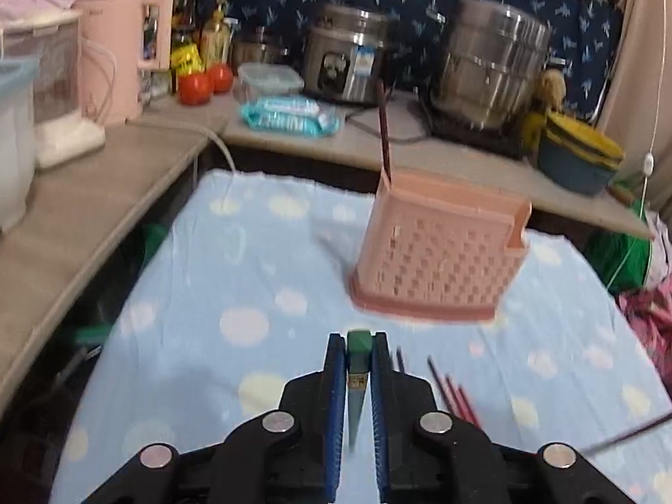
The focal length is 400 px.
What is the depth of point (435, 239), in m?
0.399
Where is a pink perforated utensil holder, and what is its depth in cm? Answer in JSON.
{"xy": [441, 254], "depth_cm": 40.8}
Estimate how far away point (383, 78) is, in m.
1.013
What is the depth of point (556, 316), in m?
0.511
